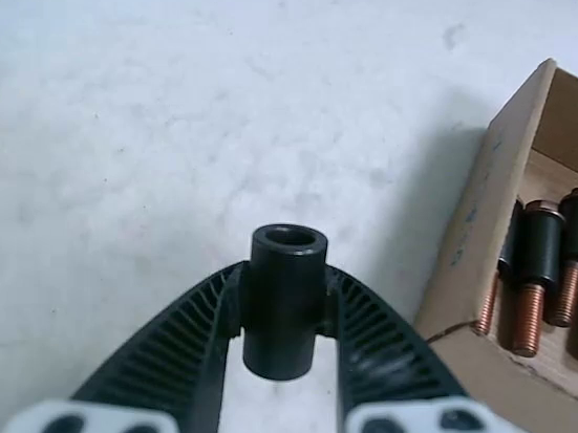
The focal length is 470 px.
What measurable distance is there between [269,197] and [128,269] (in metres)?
0.067

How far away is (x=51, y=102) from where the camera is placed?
217 mm

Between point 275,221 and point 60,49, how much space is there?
0.139 m

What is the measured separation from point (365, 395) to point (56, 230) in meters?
0.149

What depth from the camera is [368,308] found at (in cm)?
11.0

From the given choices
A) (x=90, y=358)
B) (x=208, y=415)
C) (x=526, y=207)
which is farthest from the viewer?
(x=526, y=207)

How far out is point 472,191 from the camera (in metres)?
0.221

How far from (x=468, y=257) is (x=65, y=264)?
0.153m

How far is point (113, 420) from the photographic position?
75 mm

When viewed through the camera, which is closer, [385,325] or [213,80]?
[385,325]

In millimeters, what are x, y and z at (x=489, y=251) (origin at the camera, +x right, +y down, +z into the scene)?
(71, 12, 166)

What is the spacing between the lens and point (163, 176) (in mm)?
209

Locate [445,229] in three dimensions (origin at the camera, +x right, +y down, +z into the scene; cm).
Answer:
(7.5, 0.6, 22.5)

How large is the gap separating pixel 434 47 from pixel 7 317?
266mm

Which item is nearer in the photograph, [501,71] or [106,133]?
[106,133]

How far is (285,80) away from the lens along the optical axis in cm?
25.3

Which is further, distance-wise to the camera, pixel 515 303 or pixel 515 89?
pixel 515 89

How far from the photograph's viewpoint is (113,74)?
0.233m

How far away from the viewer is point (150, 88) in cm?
23.2

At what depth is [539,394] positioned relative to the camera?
0.512 ft

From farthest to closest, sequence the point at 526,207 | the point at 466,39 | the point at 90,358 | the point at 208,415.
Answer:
1. the point at 466,39
2. the point at 526,207
3. the point at 90,358
4. the point at 208,415

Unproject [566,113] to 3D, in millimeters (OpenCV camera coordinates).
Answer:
(139, -52, 235)

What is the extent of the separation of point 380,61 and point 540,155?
104 millimetres
